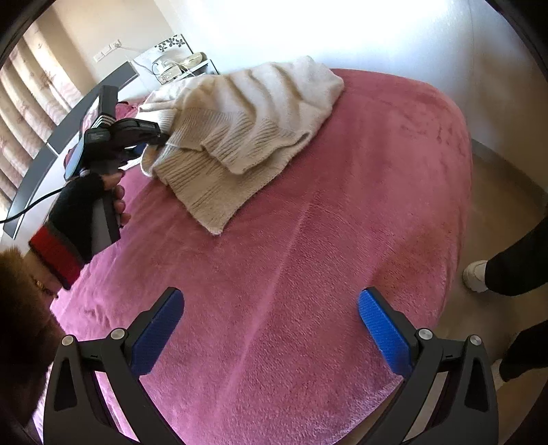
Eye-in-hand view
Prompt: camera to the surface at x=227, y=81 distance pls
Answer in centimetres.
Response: 27.6 cm

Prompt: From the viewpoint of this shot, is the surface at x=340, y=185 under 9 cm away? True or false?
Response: False

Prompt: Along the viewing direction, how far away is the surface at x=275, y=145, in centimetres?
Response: 19.9 cm

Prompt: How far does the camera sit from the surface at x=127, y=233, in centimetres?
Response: 22.2 cm

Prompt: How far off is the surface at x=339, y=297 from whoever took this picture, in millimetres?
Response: 116 mm

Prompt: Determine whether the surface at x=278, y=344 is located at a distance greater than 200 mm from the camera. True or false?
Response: False

